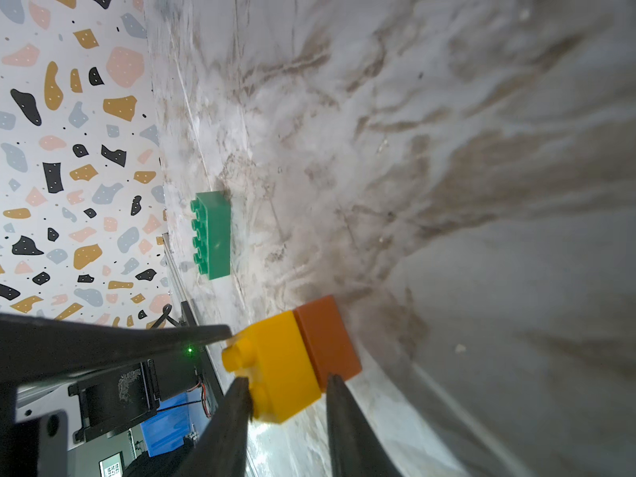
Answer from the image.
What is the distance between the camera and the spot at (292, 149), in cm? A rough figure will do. 13
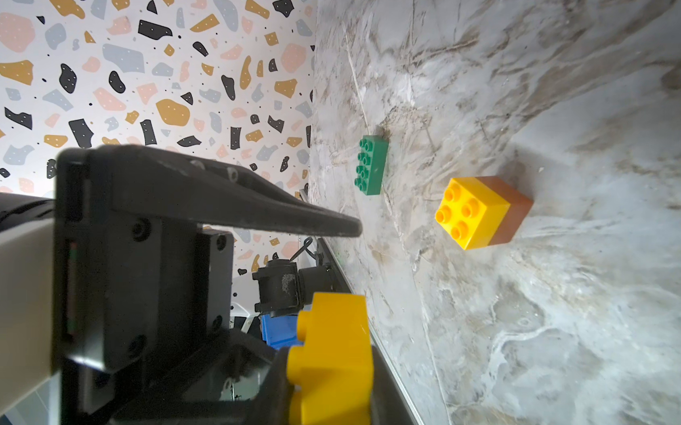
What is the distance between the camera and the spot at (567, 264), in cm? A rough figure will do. 16
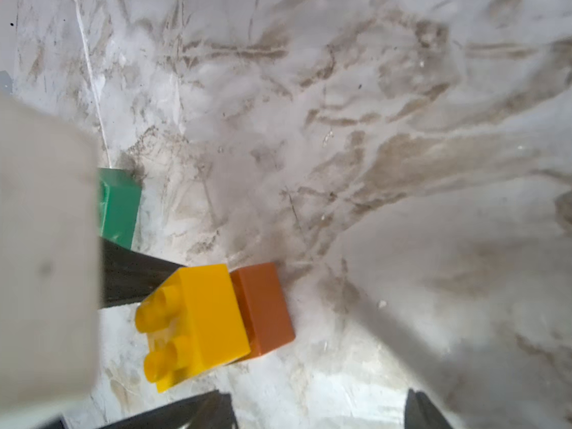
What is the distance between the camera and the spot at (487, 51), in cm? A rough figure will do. 9
